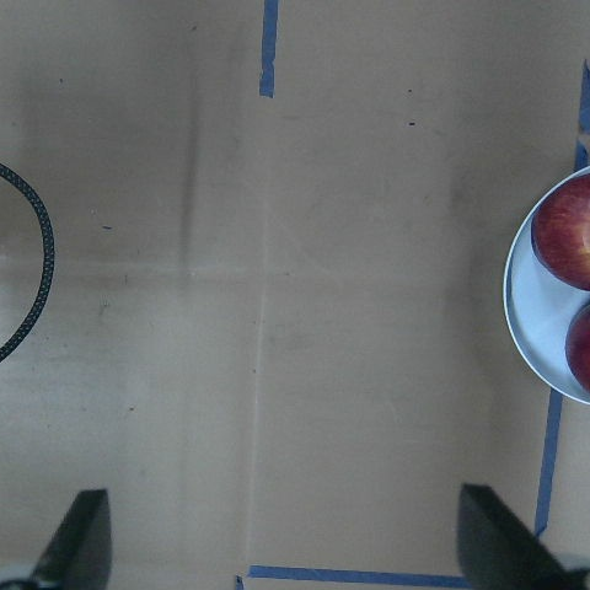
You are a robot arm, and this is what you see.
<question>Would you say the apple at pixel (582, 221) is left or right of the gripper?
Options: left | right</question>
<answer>right</answer>
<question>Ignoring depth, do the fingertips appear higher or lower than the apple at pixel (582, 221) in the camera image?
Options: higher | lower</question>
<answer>lower</answer>
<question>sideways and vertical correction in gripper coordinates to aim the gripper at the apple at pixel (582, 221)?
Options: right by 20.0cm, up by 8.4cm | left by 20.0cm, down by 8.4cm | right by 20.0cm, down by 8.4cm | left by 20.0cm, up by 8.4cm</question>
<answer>right by 20.0cm, up by 8.4cm</answer>
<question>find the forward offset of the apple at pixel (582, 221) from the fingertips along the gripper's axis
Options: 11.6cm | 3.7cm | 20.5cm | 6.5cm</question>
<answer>20.5cm</answer>
